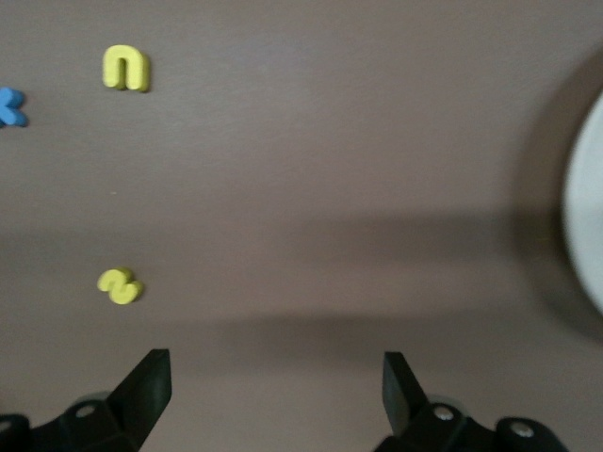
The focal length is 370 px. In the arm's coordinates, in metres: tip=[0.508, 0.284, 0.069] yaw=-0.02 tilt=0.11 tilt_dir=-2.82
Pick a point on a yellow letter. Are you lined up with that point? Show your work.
Yellow letter: at (124, 61)
Going straight down, the gripper lands at: (298, 301)
Gap right in the picture ~ -0.101 m
Gap up in the picture ~ 0.150 m
Picture right, in the arm's axes = (cos(yaw), sin(yaw)) = (cos(-0.02), sin(-0.02)) = (1.000, -0.020)
Picture up, in the arm's axes = (-sin(yaw), cos(yaw)) = (0.020, 1.000)
Move = gap right * picture right + gap up * picture up = -0.101 * (1.000, -0.020) + 0.150 * (0.020, 1.000) = (-0.098, 0.152) m
Target = tip + move = (0.508, 0.284) + (-0.098, 0.152) = (0.410, 0.436) m
Length of the move = sqrt((-0.098)**2 + 0.152**2) = 0.181 m
Lined up (within 0.02 m)? 0.181 >= 0.02, so no
